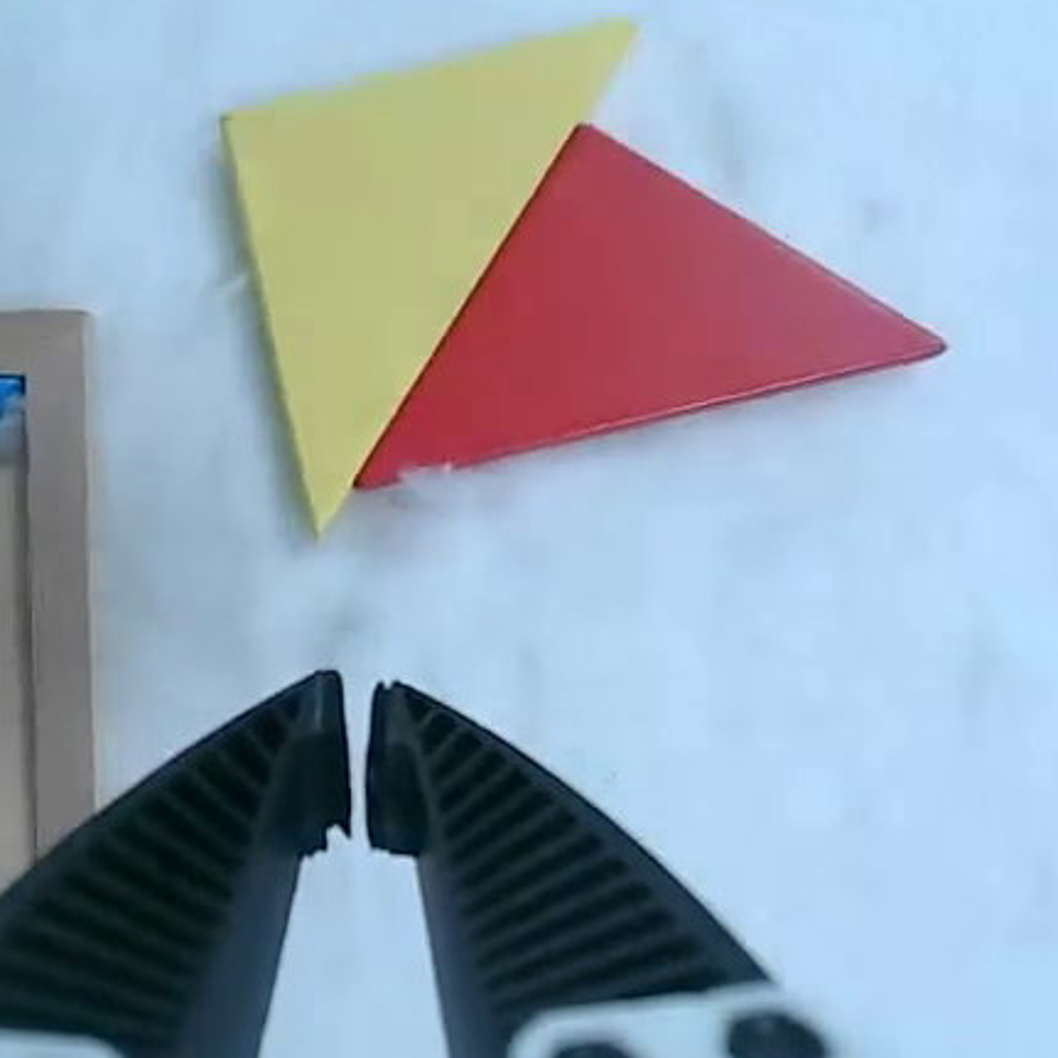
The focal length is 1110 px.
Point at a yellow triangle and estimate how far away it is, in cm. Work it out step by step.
Position in the image: (371, 236)
Edges: (226, 119), (477, 278)
Size in pixels = sqrt((477 - 226)**2 + (278 - 119)**2) = 297 px
Actual size ~ 4.9 cm
Distance = focal length * actual size / size in pixels = 1110 * 4.9 / 297 = 18.3 cm
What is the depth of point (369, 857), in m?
0.19
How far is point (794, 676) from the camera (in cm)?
18.5
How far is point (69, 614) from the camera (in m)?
0.18
